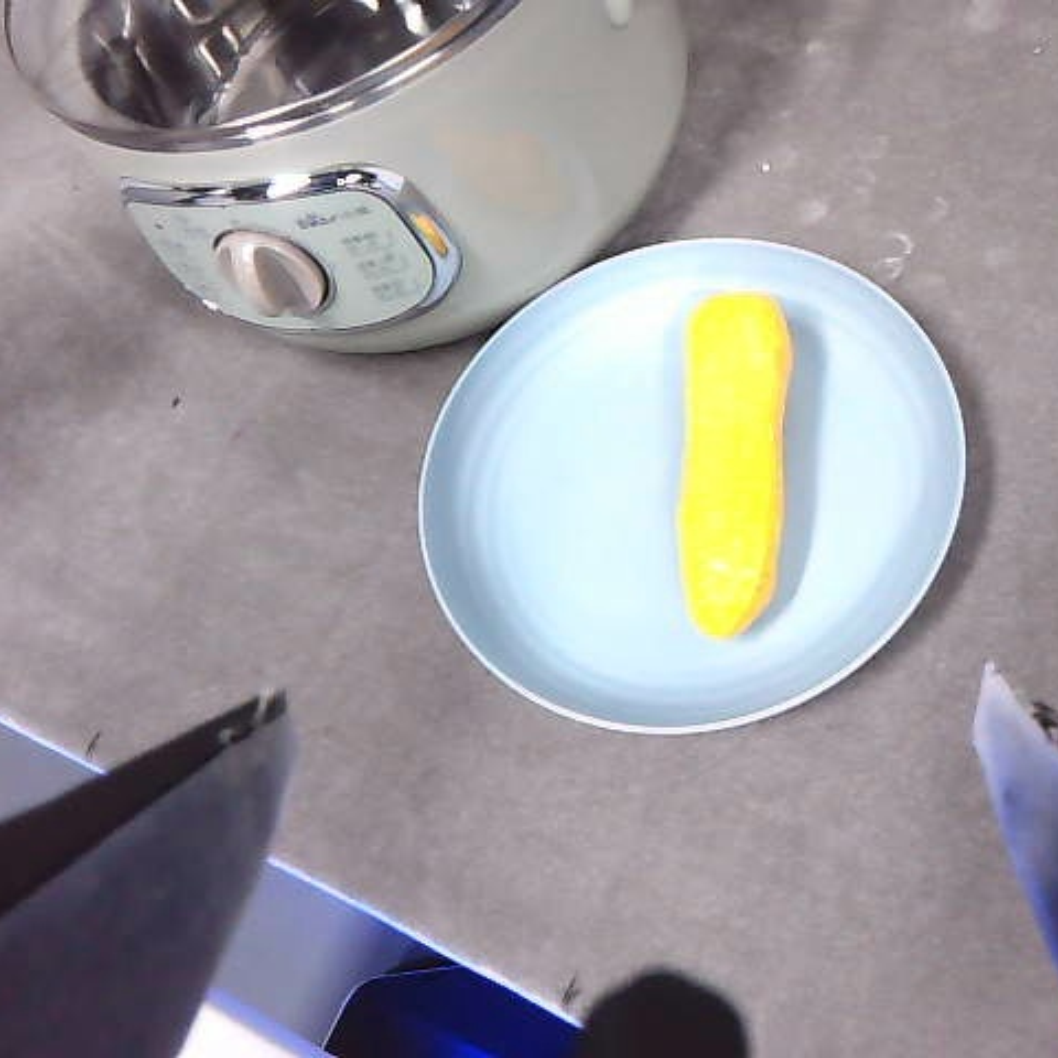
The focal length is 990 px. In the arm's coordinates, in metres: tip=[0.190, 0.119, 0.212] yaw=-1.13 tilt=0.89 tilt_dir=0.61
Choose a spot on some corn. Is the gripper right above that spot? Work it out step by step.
Corn: at (732, 463)
Where the gripper would land: (776, 919)
Gap right in the image ≈ -0.002 m
Gap up in the image ≈ 0.140 m
Image right, in the arm's axes = (cos(yaw), sin(yaw)) = (cos(-1.13), sin(-1.13)) = (0.427, -0.904)
Image up, in the arm's axes = (-sin(yaw), cos(yaw)) = (0.904, 0.427)
Move = gap right × image right + gap up × image up = -0.002 × (0.427, -0.904) + 0.140 × (0.904, 0.427) = (0.126, 0.062) m
Target = tip + move = (0.190, 0.119) + (0.126, 0.062) = (0.316, 0.181) m
Length of the move = √(0.126² + 0.062²) = 0.140 m
Lined up (within 0.02 m)? 0.140 ≥ 0.02, so no
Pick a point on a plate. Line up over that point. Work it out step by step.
Plate: at (565, 508)
Where the gripper would land: (776, 919)
Gap right in the image ≈ -0.071 m
Gap up in the image ≈ 0.149 m
Image right, in the arm's axes = (cos(yaw), sin(yaw)) = (cos(-1.13), sin(-1.13)) = (0.427, -0.904)
Image up, in the arm's axes = (-sin(yaw), cos(yaw)) = (0.904, 0.427)
Move = gap right × image right + gap up × image up = -0.071 × (0.427, -0.904) + 0.149 × (0.904, 0.427) = (0.104, 0.128) m
Target = tip + move = (0.190, 0.119) + (0.104, 0.128) = (0.294, 0.247) m
Length of the move = √(0.104² + 0.128²) = 0.165 m
Lined up to begin with (within 0.02 m)? 0.165 ≥ 0.02, so no
